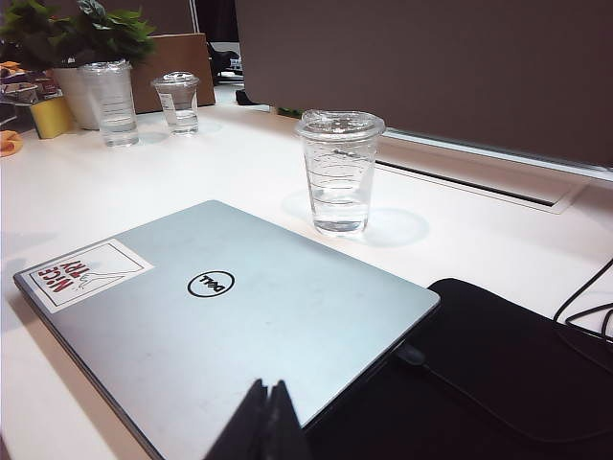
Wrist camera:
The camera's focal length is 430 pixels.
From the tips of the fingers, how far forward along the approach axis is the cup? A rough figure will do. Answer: Close to 35 cm.
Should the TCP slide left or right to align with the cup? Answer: Right!
